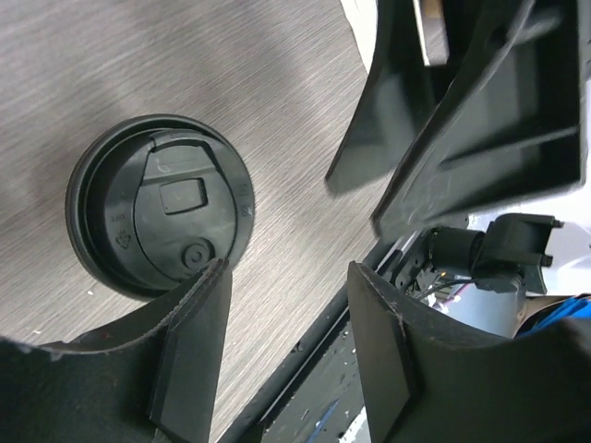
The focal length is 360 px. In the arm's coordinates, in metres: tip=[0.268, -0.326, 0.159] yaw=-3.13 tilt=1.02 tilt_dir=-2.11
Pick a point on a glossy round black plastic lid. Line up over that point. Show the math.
Glossy round black plastic lid: pixel (161, 197)
Going straight down, the gripper lands at: (236, 256)
Offset right in the image ≈ -0.037 m
Offset up in the image ≈ 0.029 m
Image right, in the arm's axes = (cos(yaw), sin(yaw)) = (cos(-3.13), sin(-3.13)) = (-1.000, -0.012)
Image up, in the arm's axes = (-sin(yaw), cos(yaw)) = (0.012, -1.000)
Move = offset right × image right + offset up × image up = -0.037 × (-1.000, -0.012) + 0.029 × (0.012, -1.000) = (0.037, -0.029) m
Goal = tip + move = (0.268, -0.326) + (0.037, -0.029) = (0.305, -0.355) m
Distance to move = √(0.037² + (-0.029)²) = 0.047 m
Lined up to begin with (within 0.02 m)? 0.047 ≥ 0.02, so no
